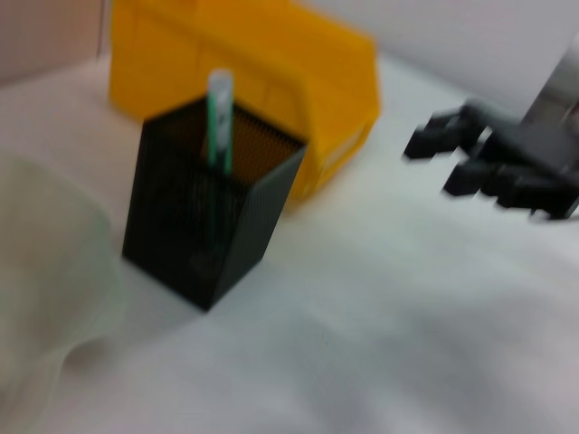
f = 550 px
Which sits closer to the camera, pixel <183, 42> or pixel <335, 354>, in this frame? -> pixel <335, 354>
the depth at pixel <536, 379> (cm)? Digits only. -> 38.6
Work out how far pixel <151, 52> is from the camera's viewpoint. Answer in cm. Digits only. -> 43.8
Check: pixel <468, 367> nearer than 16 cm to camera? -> No
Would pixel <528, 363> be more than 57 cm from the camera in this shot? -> No
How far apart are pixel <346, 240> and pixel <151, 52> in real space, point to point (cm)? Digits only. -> 21.4
